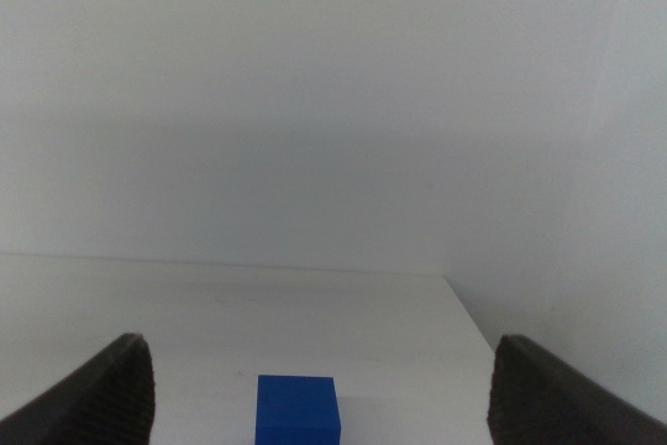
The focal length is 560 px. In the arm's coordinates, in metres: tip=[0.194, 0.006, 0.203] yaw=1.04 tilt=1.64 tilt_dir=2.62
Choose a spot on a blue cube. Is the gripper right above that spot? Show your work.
Blue cube: pixel (298, 415)
Spot straight below the gripper: below the image
Gap right in the image ≈ 0.005 m
Gap up in the image ≈ 0.183 m
Image right, in the arm's axes = (cos(yaw), sin(yaw)) = (cos(1.04), sin(1.04)) = (0.506, 0.862)
Image up, in the arm's axes = (-sin(yaw), cos(yaw)) = (-0.862, 0.506)
Move = gap right × image right + gap up × image up = 0.005 × (0.506, 0.862) + 0.183 × (-0.862, 0.506) = (-0.155, 0.097) m
Target = tip + move = (0.194, 0.006) + (-0.155, 0.097) = (0.039, 0.103) m
Distance to move = √((-0.155)² + 0.097²) = 0.183 m
Lined up (within 0.02 m)? 0.183 ≥ 0.02, so no
